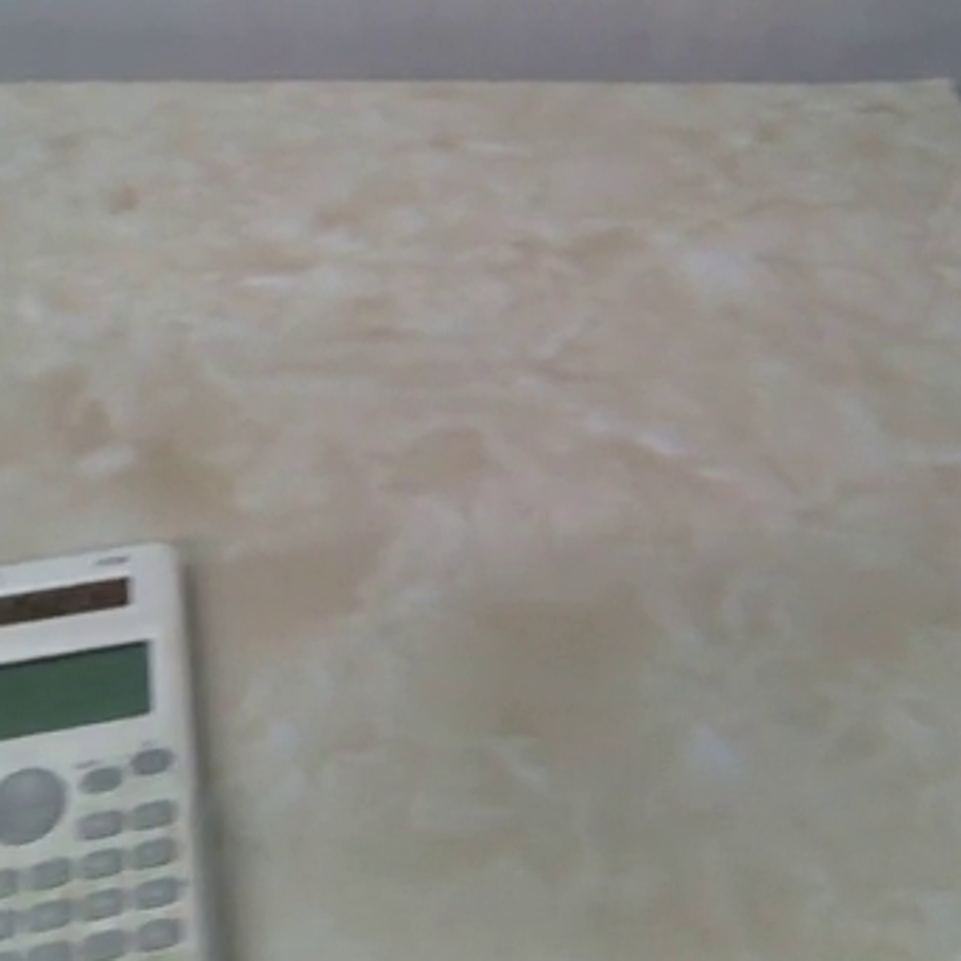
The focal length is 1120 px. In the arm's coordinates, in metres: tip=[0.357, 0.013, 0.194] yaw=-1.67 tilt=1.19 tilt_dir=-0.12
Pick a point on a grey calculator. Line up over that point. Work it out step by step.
Grey calculator: at (43, 840)
Spot straight below the gripper: below the image
Offset right in the image ≈ -0.101 m
Offset up in the image ≈ 0.068 m
Image right, in the arm's axes = (cos(yaw), sin(yaw)) = (cos(-1.67), sin(-1.67)) = (-0.099, -0.995)
Image up, in the arm's axes = (-sin(yaw), cos(yaw)) = (0.995, -0.099)
Move = offset right * image right + offset up * image up = -0.101 * (-0.099, -0.995) + 0.068 * (0.995, -0.099) = (0.078, 0.094) m
Goal = tip + move = (0.357, 0.013) + (0.078, 0.094) = (0.435, 0.107) m
Length of the move = sqrt(0.078^2 + 0.094^2) = 0.122 m
Lined up before moving (within 0.02 m)? 0.122 >= 0.02, so no
